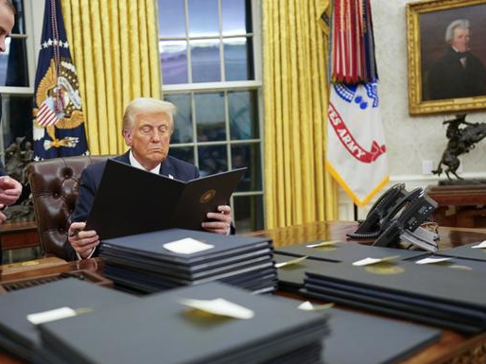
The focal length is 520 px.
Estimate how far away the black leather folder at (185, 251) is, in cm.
111.9
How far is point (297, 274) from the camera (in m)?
1.25
